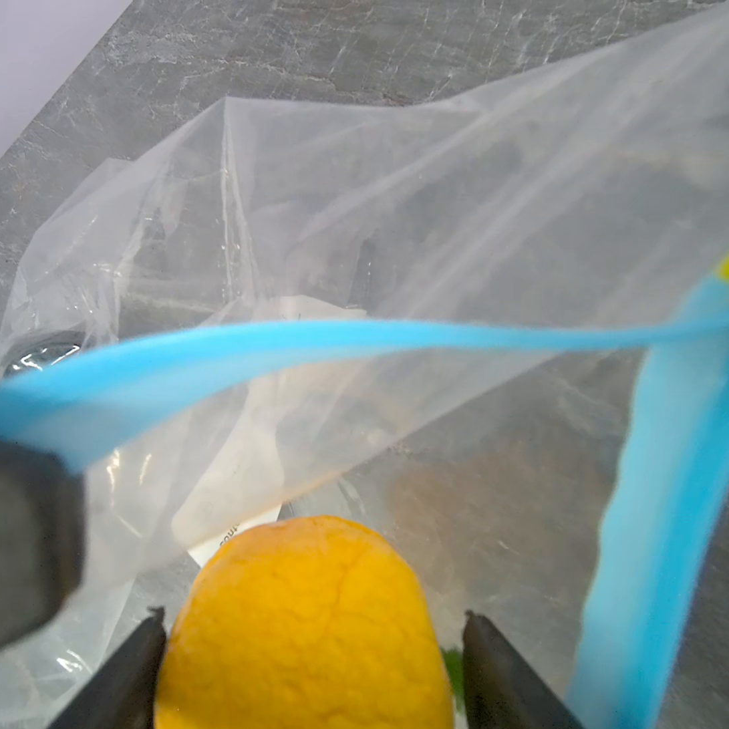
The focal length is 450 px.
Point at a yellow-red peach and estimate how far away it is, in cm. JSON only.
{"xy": [304, 660], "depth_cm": 7.4}
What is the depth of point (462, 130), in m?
0.243
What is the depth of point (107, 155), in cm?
34.9
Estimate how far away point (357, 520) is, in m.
0.204
